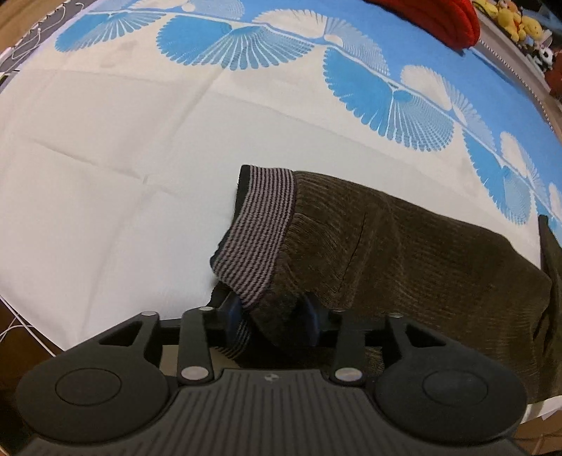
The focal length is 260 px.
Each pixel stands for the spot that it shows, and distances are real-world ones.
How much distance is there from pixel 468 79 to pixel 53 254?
3.144 ft

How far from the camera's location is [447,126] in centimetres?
37.9

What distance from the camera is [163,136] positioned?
0.903ft

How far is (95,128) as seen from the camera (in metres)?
0.265

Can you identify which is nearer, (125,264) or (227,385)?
(227,385)

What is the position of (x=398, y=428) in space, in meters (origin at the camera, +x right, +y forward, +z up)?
(0.027, 0.039, -0.041)

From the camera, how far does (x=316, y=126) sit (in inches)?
12.36

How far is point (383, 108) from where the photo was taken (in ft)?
1.151

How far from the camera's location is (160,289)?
0.233 metres

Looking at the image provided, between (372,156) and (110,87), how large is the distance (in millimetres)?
389

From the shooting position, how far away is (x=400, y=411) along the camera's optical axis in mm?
43

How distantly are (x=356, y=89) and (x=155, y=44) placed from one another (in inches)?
13.51

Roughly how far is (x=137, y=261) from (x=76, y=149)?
18.2 cm

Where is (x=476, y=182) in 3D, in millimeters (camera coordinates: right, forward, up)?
(360, 354, 93)

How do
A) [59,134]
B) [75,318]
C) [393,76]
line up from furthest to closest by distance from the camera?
[393,76] → [59,134] → [75,318]

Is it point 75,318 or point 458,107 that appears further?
point 458,107

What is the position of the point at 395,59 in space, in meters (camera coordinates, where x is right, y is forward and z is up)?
(0.256, 0.413, 0.366)

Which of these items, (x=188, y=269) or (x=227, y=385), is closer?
(x=227, y=385)

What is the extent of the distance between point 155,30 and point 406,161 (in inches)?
19.09

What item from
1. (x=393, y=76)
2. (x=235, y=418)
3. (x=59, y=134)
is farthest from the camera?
(x=393, y=76)

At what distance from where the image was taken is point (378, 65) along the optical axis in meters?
0.389

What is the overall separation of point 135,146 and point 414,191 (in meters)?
0.361

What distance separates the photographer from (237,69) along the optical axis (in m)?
0.322
